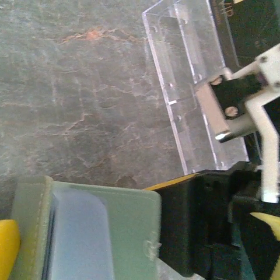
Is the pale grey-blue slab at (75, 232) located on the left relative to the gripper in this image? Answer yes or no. Yes.
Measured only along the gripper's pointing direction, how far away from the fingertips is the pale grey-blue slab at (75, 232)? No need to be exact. 1 cm ahead.
